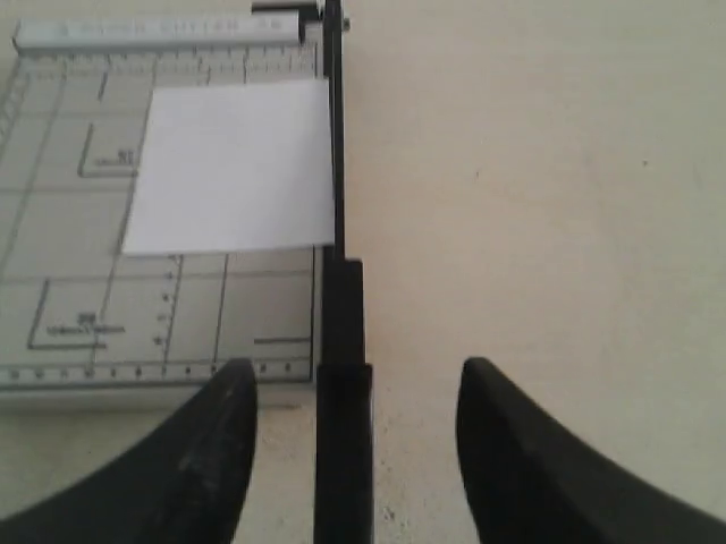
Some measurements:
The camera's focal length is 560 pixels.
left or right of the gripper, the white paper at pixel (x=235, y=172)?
left
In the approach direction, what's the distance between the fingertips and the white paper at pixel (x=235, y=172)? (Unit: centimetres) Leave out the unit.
17.5
